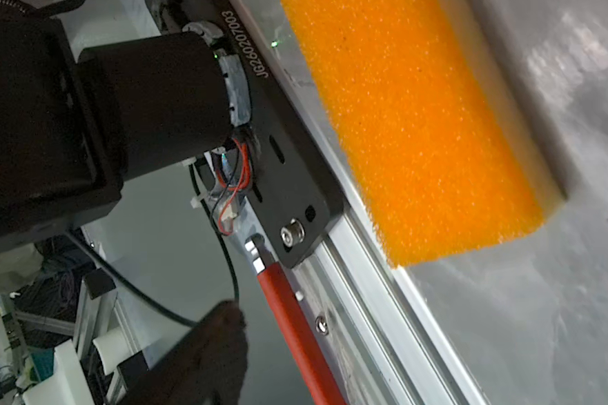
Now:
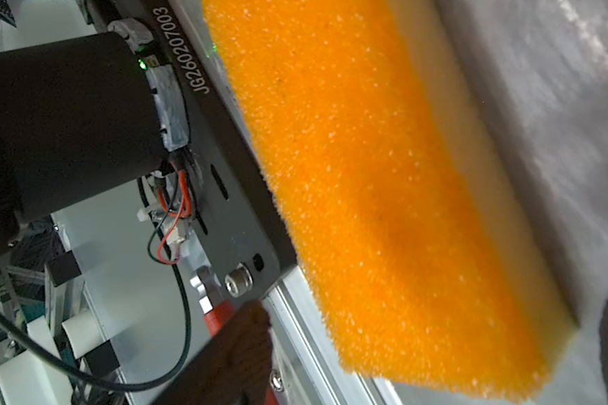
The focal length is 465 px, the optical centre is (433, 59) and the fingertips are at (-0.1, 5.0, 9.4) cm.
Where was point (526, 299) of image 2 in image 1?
[526, 169]
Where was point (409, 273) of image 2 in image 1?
[443, 163]
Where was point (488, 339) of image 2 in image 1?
[501, 194]
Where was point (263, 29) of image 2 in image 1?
[331, 1]
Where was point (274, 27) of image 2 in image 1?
out of view
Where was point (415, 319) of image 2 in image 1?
[447, 199]
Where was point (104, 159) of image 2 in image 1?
[188, 129]
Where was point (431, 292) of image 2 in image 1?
[459, 172]
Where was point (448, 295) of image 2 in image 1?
[472, 170]
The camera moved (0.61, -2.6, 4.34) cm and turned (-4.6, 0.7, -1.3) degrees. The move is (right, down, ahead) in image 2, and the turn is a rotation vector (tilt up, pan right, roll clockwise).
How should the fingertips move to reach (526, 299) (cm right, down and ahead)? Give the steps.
Same point in image 1: (526, 169)
Lens distortion: small
With the camera's turn undone = (526, 169) rotated by (4.6, -0.7, 1.3) degrees = (517, 132)
Shift in y = 132 − 299 = -167 px
Pixels from centre = 132 − 59 = 73 px
Depth = (focal length × move down − pixels from centre × move ahead) ÷ shift = (465 × (-2.6) − 73 × 4.34) ÷ (-167) = (-1209 − 316.82) ÷ (-167) = -1525.82 ÷ (-167) = 9.1 cm
Right of the camera ≈ 1.8 cm
Down from the camera ≈ 4.4 cm
Offset = (right, down, depth) − fingertips = (1.8, 4.4, 9.1) − (-0.1, 5.0, 9.4) = (1.9, -0.6, -0.3) cm
Between the fingers? yes
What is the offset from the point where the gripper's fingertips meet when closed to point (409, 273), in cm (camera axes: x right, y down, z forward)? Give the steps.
Same point in image 1: (443, 163)
Lens distortion: small
With the camera's turn undone = (443, 163) rotated by (4.6, -0.7, 1.3) degrees = (435, 125)
Shift in y = 125 − 273 = -148 px
Pixels from centre = 125 − 59 = 66 px
Depth = (focal length × move down − pixels from centre × move ahead) ÷ shift = (465 × (-2.6) − 66 × 4.34) ÷ (-148) = (-1209 − 286.44) ÷ (-148) = -1495.44 ÷ (-148) = 10.1 cm
Right of the camera ≈ -0.5 cm
Down from the camera ≈ 4.4 cm
Offset = (right, down, depth) − fingertips = (-0.5, 4.4, 10.1) − (-0.1, 5.0, 9.4) = (-0.4, -0.6, 0.7) cm
Between the fingers? maybe
